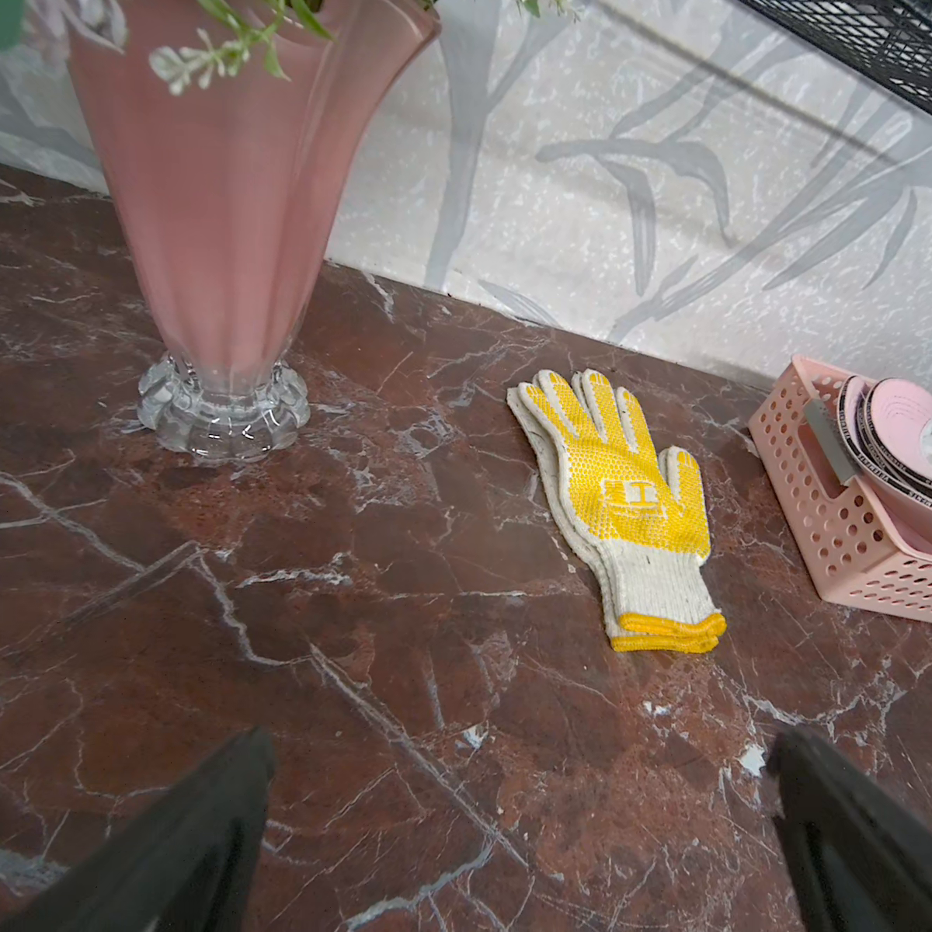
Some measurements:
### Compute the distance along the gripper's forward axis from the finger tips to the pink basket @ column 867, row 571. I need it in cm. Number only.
24.7

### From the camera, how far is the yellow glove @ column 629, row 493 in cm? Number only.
39.4

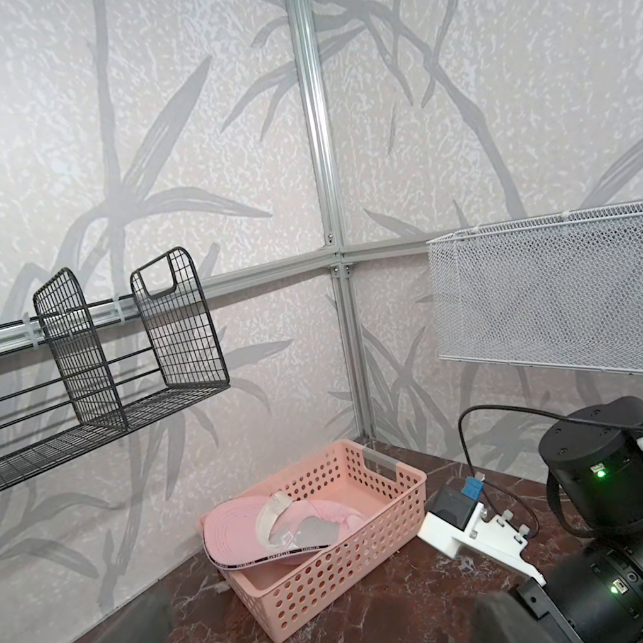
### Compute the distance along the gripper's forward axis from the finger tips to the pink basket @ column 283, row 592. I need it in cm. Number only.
27.3

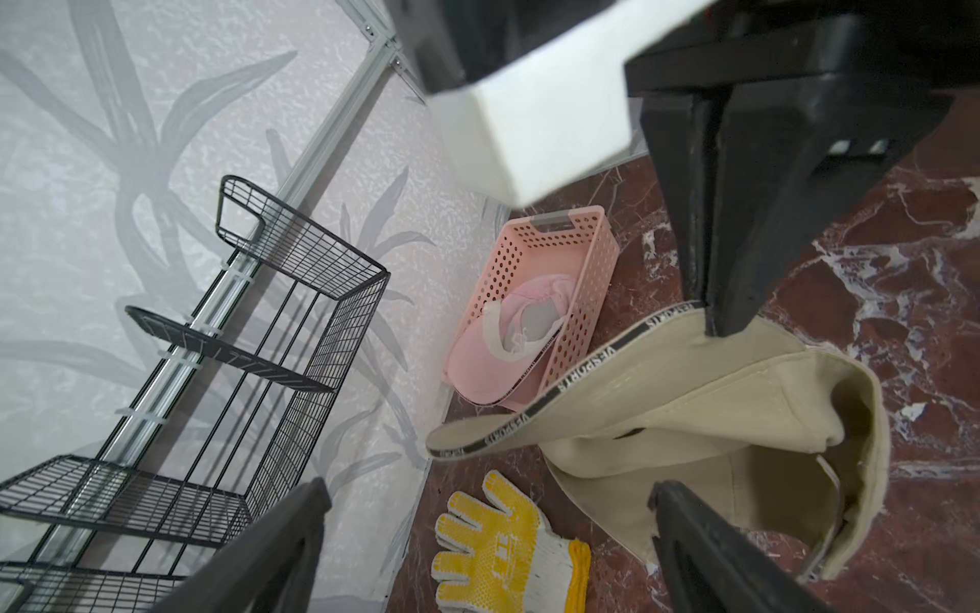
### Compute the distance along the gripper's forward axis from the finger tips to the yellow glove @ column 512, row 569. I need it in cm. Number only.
17.0

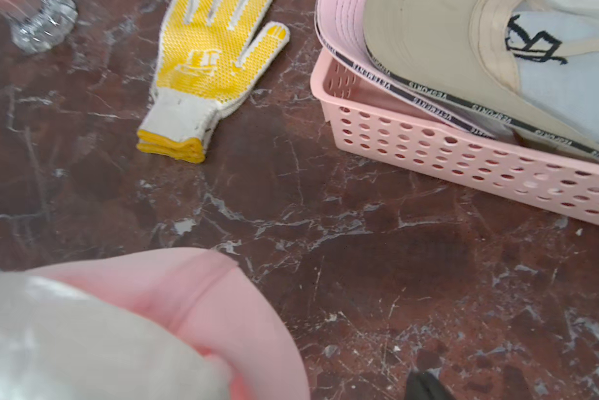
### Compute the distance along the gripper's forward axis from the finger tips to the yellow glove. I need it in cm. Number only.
31.4

